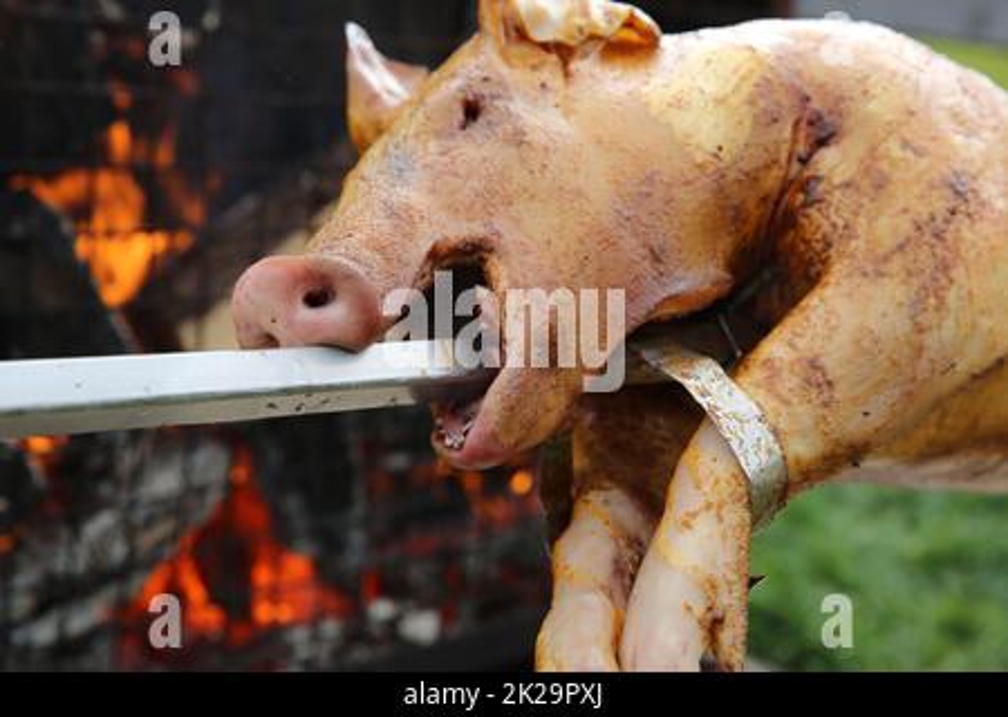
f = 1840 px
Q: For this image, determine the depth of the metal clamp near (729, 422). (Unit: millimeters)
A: 1091
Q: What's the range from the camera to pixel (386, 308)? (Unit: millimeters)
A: 1048
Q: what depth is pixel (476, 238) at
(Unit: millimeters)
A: 1086
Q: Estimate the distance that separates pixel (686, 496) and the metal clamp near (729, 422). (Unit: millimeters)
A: 51
